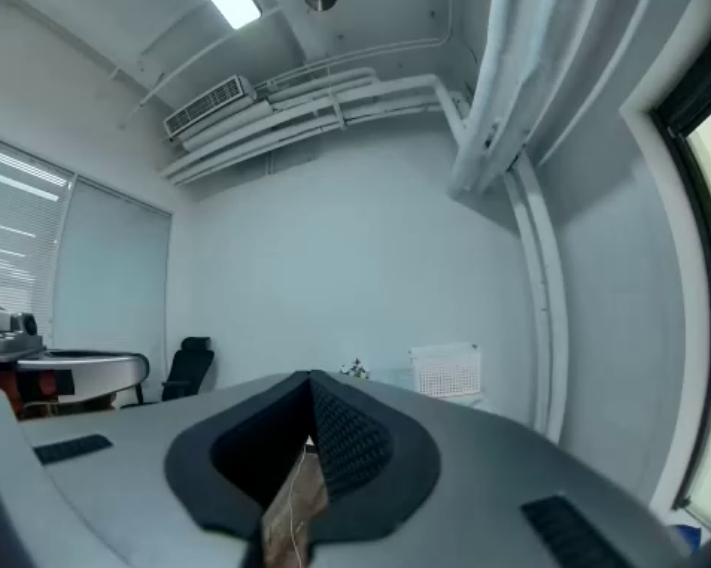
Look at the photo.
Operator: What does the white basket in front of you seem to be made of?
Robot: The white basket seems to be made of plastic.
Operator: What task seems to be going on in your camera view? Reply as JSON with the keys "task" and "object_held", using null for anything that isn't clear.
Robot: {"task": null, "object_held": null}
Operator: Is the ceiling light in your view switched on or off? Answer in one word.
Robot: On
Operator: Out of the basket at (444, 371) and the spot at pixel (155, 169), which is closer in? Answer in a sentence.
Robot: It looks like the basket at (444, 371) is nearer.
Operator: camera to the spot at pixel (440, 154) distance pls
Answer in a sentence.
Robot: I'd say 5.7 feet.
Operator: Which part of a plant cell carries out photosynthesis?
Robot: The chloroplast
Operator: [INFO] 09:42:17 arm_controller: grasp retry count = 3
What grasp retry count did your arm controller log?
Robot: The logged grasp retry count was 3.
